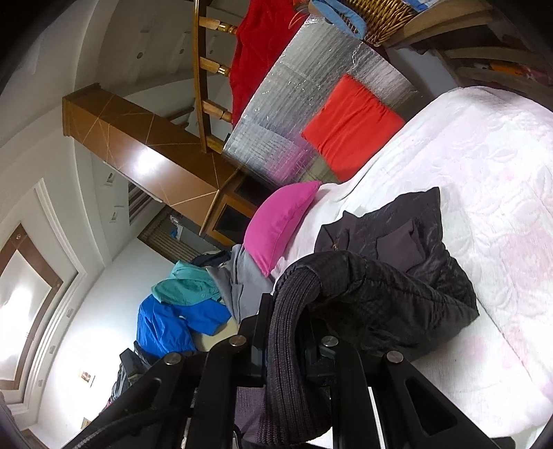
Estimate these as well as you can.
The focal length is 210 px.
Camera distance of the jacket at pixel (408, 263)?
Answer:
The jacket at pixel (408, 263) sits about 0.264m away.
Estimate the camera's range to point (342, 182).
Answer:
0.824m or so.
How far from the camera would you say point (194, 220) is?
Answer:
That's 1.307m.
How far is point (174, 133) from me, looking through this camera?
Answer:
1.129m from the camera.
